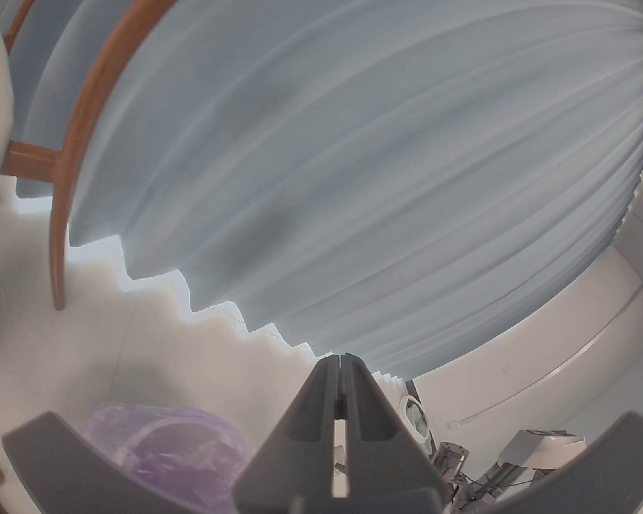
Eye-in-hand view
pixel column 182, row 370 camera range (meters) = 0.46
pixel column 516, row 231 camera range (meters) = 0.53
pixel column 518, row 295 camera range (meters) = 0.90
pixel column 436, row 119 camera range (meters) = 0.30
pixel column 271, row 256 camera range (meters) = 0.44
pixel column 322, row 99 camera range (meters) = 0.27
